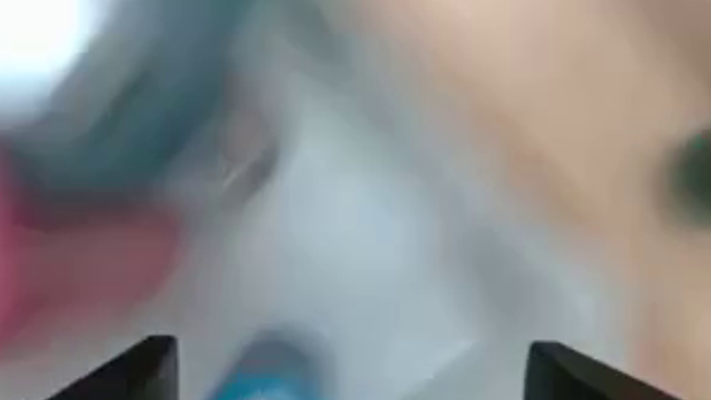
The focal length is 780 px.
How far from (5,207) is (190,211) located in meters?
0.136

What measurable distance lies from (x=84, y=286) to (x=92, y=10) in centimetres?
8.6

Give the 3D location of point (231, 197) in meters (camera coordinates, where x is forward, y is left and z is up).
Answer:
(0.262, 0.043, 0.001)

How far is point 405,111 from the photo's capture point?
0.864 feet

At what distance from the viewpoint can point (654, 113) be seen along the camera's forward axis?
10.40 inches

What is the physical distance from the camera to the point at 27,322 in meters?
0.140

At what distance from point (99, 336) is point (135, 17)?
175 millimetres

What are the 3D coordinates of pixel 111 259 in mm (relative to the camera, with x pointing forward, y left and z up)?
(183, 59, -14)

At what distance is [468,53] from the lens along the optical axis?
264 millimetres

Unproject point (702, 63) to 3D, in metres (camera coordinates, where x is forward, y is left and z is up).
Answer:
(0.265, -0.111, 0.044)

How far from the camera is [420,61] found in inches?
10.39

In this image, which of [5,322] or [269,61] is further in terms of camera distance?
[269,61]

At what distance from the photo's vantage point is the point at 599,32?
0.868ft

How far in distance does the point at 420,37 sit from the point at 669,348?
0.429 feet

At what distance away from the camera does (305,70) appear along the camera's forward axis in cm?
26.3

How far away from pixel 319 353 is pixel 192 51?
0.156 metres

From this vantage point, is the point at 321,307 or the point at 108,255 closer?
the point at 108,255

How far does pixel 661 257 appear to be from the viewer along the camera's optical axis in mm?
263

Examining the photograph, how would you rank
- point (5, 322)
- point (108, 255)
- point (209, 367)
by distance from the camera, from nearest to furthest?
point (5, 322), point (108, 255), point (209, 367)

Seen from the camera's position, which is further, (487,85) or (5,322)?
(487,85)

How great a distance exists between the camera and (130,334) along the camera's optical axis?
26.2 centimetres

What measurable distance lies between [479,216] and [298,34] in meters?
0.086

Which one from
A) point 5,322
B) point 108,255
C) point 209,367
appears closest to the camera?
point 5,322
